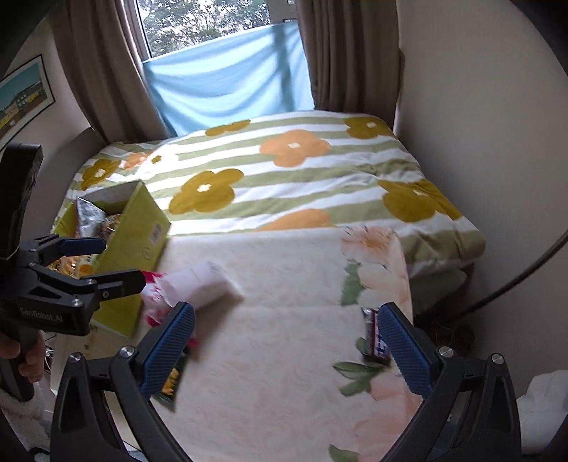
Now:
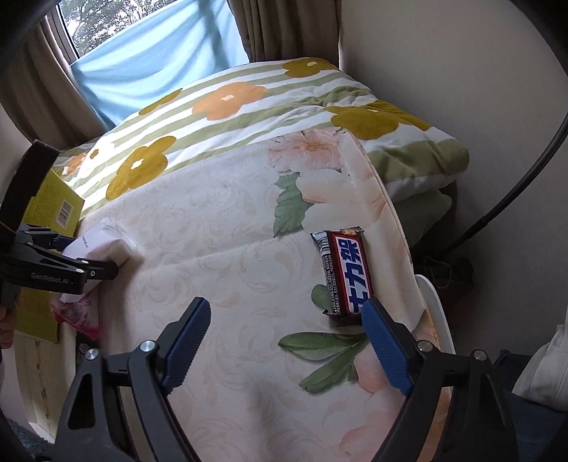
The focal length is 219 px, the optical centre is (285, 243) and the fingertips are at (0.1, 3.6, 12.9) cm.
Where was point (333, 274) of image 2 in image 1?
[371, 334]
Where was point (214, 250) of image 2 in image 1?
[301, 305]
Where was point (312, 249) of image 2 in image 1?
[361, 317]
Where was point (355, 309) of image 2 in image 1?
[378, 354]
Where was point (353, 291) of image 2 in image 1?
[379, 344]
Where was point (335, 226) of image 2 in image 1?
[376, 305]
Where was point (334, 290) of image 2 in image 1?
[369, 342]
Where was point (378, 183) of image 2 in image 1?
[406, 283]
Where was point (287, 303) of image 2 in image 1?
[341, 344]
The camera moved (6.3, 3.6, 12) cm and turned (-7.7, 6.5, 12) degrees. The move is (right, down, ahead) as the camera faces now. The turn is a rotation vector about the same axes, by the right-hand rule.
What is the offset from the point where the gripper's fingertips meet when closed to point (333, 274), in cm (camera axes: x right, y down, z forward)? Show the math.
Match in image 1: (371, 334)
Lens distortion: too large to triangulate
Estimated depth ≈ 14.1 cm
Right of the camera = (x - centre x) × depth / focal length = (333 - 285) × 14.1 / 219 = 3.1 cm
Down from the camera = (y - centre y) × depth / focal length = (274 - 243) × 14.1 / 219 = 2.0 cm
Offset = (right, down, depth) - fingertips = (3.1, 2.0, 14.1) - (0.1, 3.6, 12.9) = (3.0, -1.6, 1.2) cm
Between the fingers? no
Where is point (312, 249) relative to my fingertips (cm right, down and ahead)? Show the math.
Match in image 1: (361, 317)
Lens distortion: too large to triangulate
Estimated depth ≈ 17.0 cm
Right of the camera = (x - centre x) × depth / focal length = (312 - 285) × 17.0 / 219 = 2.1 cm
Down from the camera = (y - centre y) × depth / focal length = (249 - 243) × 17.0 / 219 = 0.5 cm
Offset = (right, down, depth) - fingertips = (2.1, 0.5, 17.0) - (0.1, 3.6, 12.9) = (2.0, -3.1, 4.1) cm
Between the fingers? no
